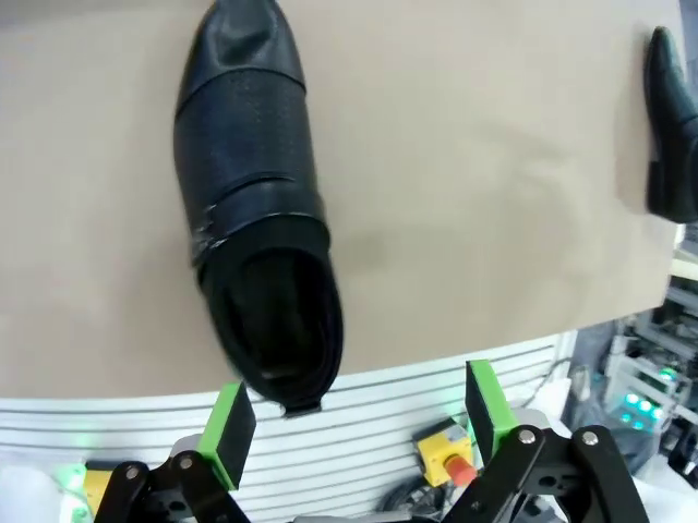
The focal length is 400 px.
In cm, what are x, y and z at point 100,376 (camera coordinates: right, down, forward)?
(-20.1, 8.8, 26.8)

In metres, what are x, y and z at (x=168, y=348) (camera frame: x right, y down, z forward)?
(-0.141, 0.062, 0.282)

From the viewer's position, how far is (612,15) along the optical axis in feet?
1.105

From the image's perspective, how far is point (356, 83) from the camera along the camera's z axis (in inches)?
10.76

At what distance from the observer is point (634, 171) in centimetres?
40.7

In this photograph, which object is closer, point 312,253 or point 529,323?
point 312,253

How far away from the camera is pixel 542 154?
348 millimetres

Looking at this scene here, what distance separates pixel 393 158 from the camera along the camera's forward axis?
300 millimetres

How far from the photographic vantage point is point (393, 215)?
31.3cm

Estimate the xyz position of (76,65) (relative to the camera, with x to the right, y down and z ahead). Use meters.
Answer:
(-0.189, -0.140, 0.202)

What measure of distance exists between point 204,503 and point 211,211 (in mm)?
150

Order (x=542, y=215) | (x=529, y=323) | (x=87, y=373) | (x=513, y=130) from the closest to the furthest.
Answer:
(x=87, y=373)
(x=513, y=130)
(x=542, y=215)
(x=529, y=323)

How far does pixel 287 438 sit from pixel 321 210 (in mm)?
401

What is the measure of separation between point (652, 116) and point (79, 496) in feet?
3.152

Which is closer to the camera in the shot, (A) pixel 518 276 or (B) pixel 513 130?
(B) pixel 513 130

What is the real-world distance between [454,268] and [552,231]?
12.9 cm

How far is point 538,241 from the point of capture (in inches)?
14.69

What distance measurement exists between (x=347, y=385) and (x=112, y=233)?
36.0cm

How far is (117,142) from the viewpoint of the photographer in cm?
23.0

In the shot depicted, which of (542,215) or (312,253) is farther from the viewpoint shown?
(542,215)

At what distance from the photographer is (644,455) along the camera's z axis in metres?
1.712

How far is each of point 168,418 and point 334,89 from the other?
16.78 inches

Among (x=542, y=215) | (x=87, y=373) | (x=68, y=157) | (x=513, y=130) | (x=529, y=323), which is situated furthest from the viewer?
(x=529, y=323)
